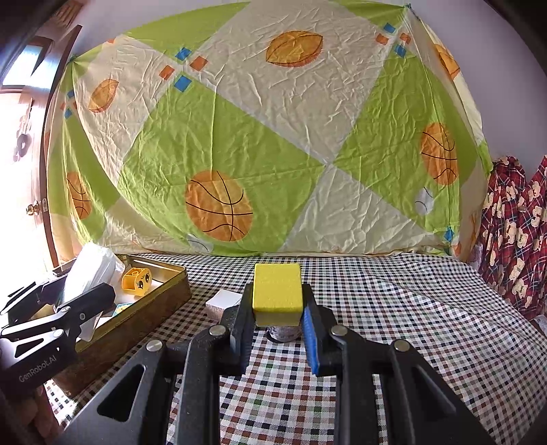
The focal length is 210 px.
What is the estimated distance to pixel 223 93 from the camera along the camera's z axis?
0.375m

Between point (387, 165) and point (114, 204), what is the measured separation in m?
0.720

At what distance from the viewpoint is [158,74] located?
35.4 cm

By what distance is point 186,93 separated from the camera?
37.3 centimetres

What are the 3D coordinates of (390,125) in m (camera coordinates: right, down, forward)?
(0.257, -0.248, 0.375)

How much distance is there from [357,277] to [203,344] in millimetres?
358

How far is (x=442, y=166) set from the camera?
1.236ft

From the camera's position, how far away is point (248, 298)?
0.104 meters

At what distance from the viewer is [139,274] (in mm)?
300

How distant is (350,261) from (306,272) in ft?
0.355

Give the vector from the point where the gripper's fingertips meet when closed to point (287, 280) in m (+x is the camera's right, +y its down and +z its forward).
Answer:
(0.005, -0.014, -0.022)

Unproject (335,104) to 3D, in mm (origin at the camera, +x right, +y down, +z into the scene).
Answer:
(127, -279, 374)

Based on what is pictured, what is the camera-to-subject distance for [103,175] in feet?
1.459

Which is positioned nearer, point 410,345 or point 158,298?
point 410,345

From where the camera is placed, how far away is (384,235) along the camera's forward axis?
43.8 centimetres

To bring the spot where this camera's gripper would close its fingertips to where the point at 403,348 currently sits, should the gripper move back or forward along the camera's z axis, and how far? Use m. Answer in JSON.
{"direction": "back", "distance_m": 0.068}

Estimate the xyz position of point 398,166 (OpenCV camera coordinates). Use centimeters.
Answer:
(27.7, -15.6, 39.7)

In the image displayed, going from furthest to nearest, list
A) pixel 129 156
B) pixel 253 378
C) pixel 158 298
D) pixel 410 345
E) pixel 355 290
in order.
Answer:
1. pixel 129 156
2. pixel 355 290
3. pixel 158 298
4. pixel 253 378
5. pixel 410 345

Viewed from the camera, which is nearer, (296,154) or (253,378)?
(253,378)

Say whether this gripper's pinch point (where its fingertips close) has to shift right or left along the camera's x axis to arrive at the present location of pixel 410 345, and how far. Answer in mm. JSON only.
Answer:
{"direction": "right", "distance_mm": 52}

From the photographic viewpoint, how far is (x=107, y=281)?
0.120 m

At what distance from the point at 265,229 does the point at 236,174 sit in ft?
0.434

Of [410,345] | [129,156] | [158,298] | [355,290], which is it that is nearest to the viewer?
[410,345]

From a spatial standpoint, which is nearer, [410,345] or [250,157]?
[410,345]

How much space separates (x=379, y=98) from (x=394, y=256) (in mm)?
372

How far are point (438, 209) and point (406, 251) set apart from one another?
139 mm

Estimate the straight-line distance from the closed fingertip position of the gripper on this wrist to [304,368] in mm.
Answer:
122
